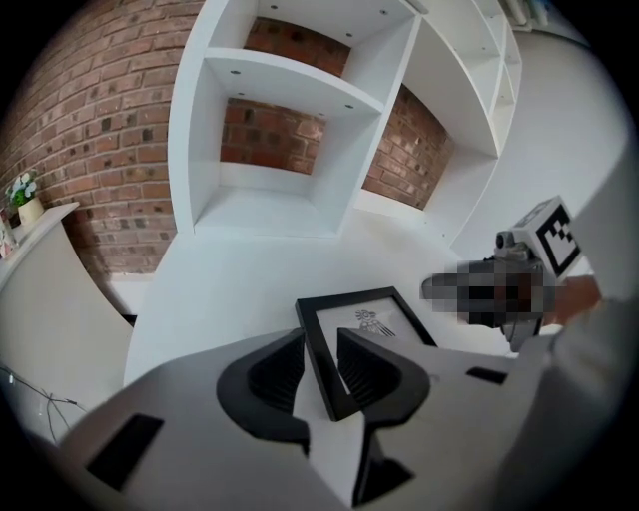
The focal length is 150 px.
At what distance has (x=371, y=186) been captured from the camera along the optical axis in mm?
635

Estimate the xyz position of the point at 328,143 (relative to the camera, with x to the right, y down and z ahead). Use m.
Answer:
(0.026, -0.276, 0.325)

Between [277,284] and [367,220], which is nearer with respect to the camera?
[277,284]

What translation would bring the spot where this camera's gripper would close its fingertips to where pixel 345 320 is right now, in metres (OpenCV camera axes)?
(0.022, 0.019, 0.044)

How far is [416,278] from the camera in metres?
0.285

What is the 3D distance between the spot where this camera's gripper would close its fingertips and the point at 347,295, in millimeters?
79

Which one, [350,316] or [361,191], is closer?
[350,316]

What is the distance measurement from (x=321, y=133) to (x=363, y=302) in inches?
20.79

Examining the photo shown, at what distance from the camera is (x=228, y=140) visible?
1.119ft

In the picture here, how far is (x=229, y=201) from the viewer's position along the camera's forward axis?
11.45 inches

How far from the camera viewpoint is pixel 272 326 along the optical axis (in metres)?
0.135

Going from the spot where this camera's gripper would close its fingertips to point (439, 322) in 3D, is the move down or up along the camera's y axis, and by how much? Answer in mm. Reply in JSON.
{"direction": "down", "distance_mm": 62}

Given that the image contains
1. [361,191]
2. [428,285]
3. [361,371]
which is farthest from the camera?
[361,191]

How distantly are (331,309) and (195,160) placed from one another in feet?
0.901

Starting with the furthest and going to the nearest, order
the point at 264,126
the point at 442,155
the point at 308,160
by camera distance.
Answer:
the point at 442,155 > the point at 308,160 > the point at 264,126

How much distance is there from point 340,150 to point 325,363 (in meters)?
0.359

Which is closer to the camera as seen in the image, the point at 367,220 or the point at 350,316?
the point at 350,316

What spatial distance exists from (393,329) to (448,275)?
0.303ft

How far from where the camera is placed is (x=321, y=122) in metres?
0.401

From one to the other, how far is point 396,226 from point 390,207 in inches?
5.17

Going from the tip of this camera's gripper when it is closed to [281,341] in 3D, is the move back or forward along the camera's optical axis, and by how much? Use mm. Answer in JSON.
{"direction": "back", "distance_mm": 25}

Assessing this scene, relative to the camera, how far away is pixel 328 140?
1.059 feet

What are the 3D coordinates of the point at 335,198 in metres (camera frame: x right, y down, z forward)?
(0.037, -0.118, 0.304)

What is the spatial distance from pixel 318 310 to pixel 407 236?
49.2cm

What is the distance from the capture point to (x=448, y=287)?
0.416 feet

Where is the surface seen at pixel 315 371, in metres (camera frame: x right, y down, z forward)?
(-0.003, 0.098, 0.107)

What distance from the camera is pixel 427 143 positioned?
1.862ft
